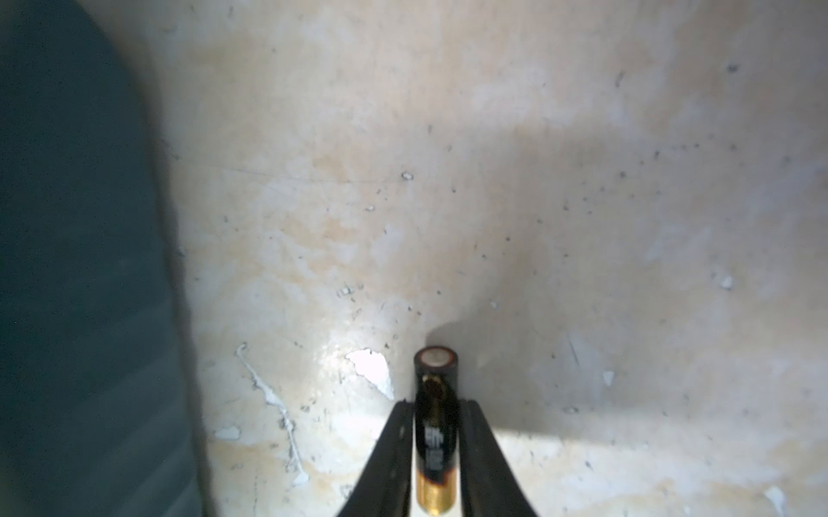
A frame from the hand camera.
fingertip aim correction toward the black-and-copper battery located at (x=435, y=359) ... Left by 0.1cm and up by 2.1cm.
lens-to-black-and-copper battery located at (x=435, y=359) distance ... 8.9cm.
